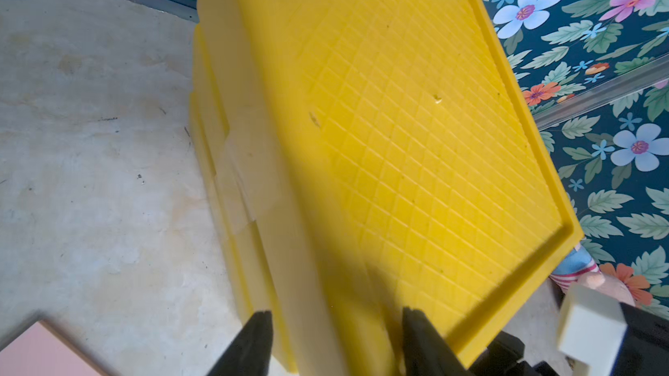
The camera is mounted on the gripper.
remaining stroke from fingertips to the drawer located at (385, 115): 5.9 cm
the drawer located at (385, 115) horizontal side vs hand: right
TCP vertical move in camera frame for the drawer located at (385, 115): up
